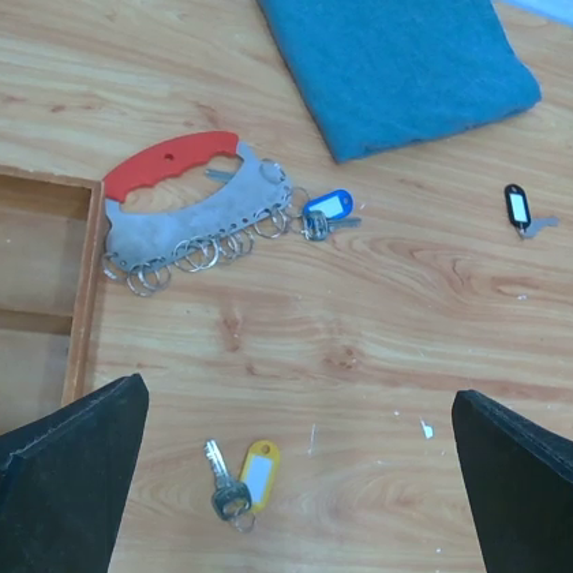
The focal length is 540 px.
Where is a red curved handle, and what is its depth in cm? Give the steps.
Location: (171, 157)
Edges: (162, 143), (175, 175)
Apparent size = √((175 − 162)² + (175 − 143)²) = 35 px
True size ≈ 2.7 cm
Distance = focal length × true size ÷ apparent size = 540 × 2.7 ÷ 35 = 41.7 cm
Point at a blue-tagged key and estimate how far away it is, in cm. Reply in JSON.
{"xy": [337, 203], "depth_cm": 43.7}
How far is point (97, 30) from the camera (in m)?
0.42
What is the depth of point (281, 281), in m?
0.41
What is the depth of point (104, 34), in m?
0.42
